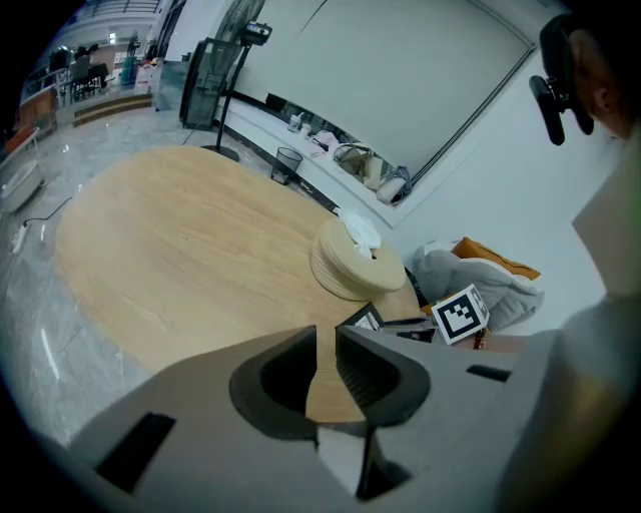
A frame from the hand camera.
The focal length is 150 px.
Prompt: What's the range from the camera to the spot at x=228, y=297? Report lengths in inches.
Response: 7.9 inches

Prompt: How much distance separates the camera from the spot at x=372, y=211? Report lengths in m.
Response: 1.216 meters

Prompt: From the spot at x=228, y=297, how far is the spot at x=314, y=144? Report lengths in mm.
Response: 1382 millimeters

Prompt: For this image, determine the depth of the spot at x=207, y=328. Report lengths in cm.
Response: 16.2 centimeters

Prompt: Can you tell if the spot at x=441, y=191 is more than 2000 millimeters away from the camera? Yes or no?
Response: no

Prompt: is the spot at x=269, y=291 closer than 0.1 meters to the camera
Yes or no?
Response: no

